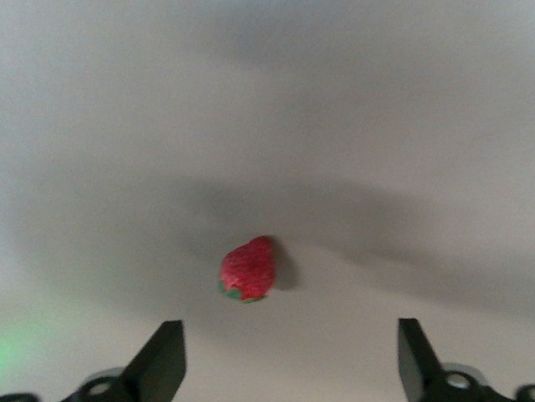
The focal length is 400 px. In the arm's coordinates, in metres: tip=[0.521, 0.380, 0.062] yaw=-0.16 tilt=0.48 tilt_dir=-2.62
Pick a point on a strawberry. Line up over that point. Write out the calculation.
Strawberry: pixel (249, 267)
Where the gripper would land: (344, 242)
Gap right in the picture: about -0.049 m
Gap up in the picture: about -0.015 m
Picture right, in the arm's axes = (cos(yaw), sin(yaw)) = (cos(-0.16), sin(-0.16)) = (0.987, -0.159)
Picture up, in the arm's axes = (-sin(yaw), cos(yaw)) = (0.159, 0.987)
Move = gap right * picture right + gap up * picture up = -0.049 * (0.987, -0.159) + (-0.015) * (0.159, 0.987) = (-0.051, -0.007) m
Goal = tip + move = (0.521, 0.380) + (-0.051, -0.007) = (0.470, 0.373) m
Length of the move = sqrt((-0.051)^2 + (-0.007)^2) = 0.051 m
Lined up to begin with (within 0.02 m)? 0.051 >= 0.02, so no
